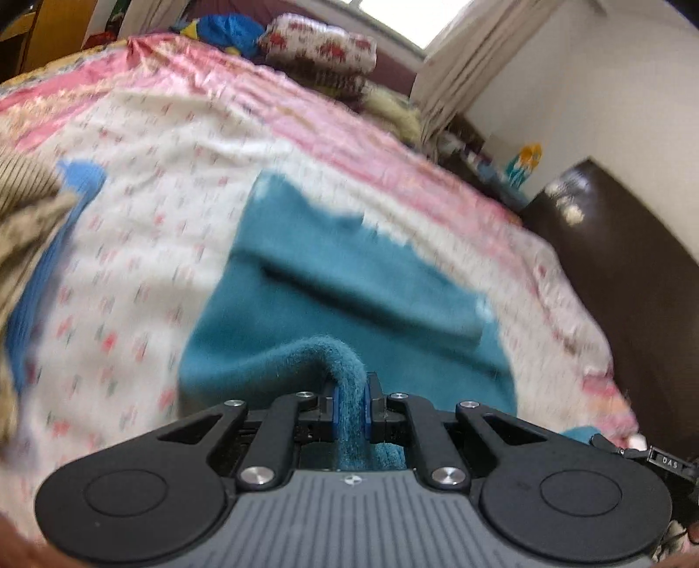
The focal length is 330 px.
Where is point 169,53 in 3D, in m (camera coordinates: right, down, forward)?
(-0.526, -0.720, 0.612)

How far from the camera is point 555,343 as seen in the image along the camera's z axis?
0.785 metres

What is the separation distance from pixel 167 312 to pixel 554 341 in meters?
0.909

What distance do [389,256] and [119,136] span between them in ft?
1.426

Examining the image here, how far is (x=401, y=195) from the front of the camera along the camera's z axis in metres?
0.731

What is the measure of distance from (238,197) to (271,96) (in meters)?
0.548

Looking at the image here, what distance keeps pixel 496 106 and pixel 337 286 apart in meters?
2.490

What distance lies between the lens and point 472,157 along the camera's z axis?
6.040 ft

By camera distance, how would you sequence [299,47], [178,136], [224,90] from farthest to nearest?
[299,47]
[224,90]
[178,136]

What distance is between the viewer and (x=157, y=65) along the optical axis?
0.525 meters

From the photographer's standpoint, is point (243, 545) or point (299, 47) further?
point (299, 47)

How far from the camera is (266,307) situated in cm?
26.4

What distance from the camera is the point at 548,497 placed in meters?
0.048

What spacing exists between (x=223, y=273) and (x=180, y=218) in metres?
0.089

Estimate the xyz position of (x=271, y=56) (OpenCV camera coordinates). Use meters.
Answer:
(-0.391, -1.189, 1.197)

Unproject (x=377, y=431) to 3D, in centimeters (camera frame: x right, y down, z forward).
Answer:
(0.8, 4.2, 10.1)

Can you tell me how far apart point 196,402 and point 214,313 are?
72 millimetres

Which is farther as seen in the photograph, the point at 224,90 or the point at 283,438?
the point at 224,90

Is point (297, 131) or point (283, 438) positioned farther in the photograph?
point (297, 131)

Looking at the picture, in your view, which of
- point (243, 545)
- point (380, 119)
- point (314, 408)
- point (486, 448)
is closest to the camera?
point (243, 545)

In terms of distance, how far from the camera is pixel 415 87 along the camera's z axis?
5.861ft

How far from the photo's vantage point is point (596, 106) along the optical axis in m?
1.321

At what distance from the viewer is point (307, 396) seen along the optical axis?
0.348 feet
